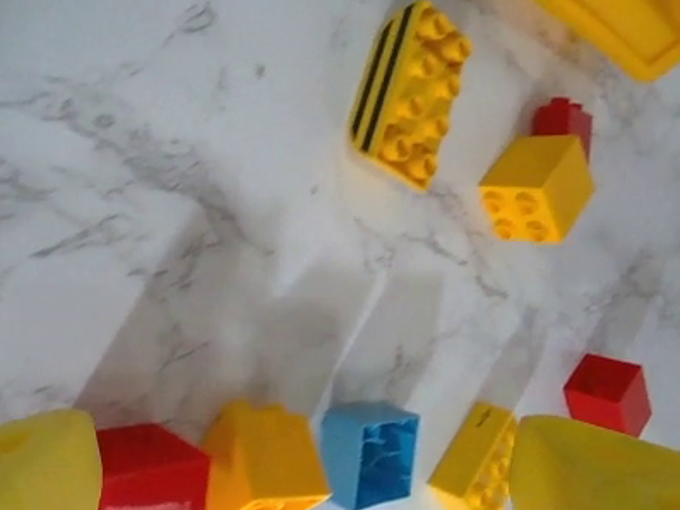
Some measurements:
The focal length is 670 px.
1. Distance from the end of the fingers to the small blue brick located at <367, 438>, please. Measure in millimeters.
~160 mm
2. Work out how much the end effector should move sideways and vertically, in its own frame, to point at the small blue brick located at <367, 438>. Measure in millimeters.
right: 22 mm, down: 113 mm
